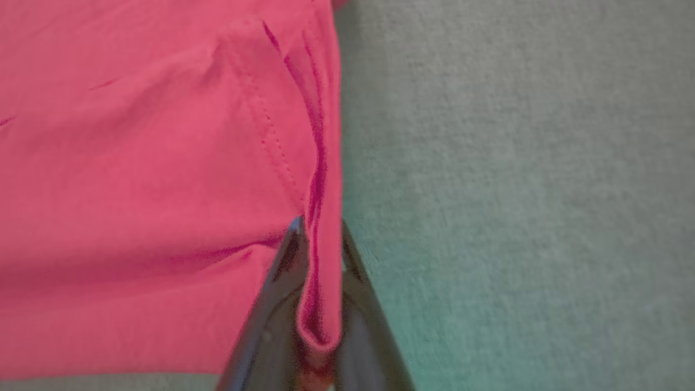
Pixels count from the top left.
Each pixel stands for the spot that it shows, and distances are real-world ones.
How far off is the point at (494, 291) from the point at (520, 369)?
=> Measured point to point, the point at (520, 369) and the point at (494, 291) are 2.6 cm apart.
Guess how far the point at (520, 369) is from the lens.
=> The z-distance from the camera to the point at (520, 369) is 12.3 cm.
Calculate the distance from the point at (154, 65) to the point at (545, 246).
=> Going straight from the point at (154, 65) to the point at (545, 246) covers 14.9 cm.
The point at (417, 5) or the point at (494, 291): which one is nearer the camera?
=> Of the point at (417, 5) and the point at (494, 291), the camera is closer to the point at (494, 291).
